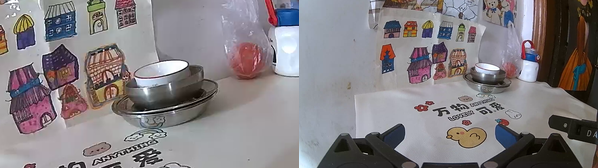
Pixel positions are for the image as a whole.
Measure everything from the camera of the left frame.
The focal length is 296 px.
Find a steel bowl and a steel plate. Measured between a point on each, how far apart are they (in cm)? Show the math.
Steel bowl: at (165, 92), depth: about 42.0 cm
Steel plate: at (167, 114), depth: about 39.0 cm
Difference in the image plane: about 3.2 cm
Depth difference = 42.0 - 39.0 = 3.0 cm
Distance = sqrt(difference in the image plane^2 + depth difference^2) = sqrt(3.2^2 + 3.0^2) = 4.4 cm
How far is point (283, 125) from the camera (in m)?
0.368
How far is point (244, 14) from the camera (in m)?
0.505
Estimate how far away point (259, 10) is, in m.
0.510
